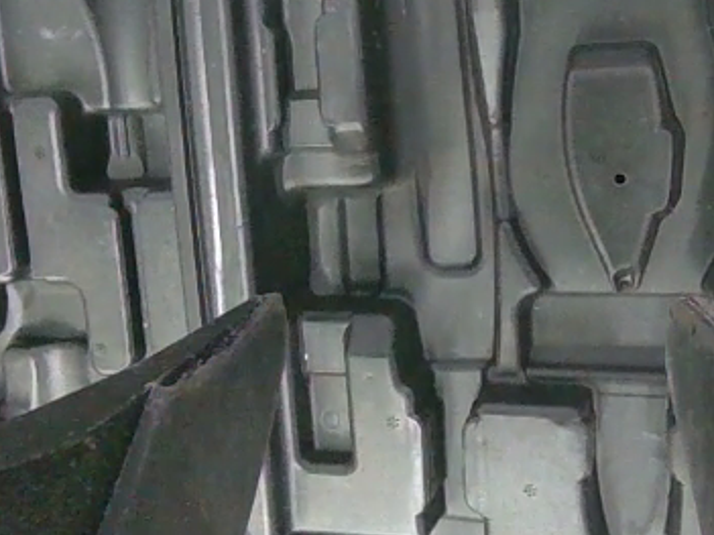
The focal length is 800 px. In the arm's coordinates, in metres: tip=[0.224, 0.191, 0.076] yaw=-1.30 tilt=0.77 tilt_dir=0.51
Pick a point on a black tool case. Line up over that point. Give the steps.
Black tool case: at (450, 51)
Going straight down, the gripper lands at: (527, 256)
Error right in the image ≈ -0.020 m
Error up in the image ≈ 0.052 m
Image right, in the arm's axes = (cos(yaw), sin(yaw)) = (cos(-1.30), sin(-1.30)) = (0.267, -0.964)
Image up, in the arm's axes = (-sin(yaw), cos(yaw)) = (0.964, 0.267)
Move = error right · image right + error up · image up = -0.020 · (0.267, -0.964) + 0.052 · (0.964, 0.267) = (0.045, 0.033) m
Goal = tip + move = (0.224, 0.191) + (0.045, 0.033) = (0.269, 0.224) m
Distance to move = √(0.045² + 0.033²) = 0.056 m
Lined up before moving (within 0.02 m)? 0.056 ≥ 0.02, so no
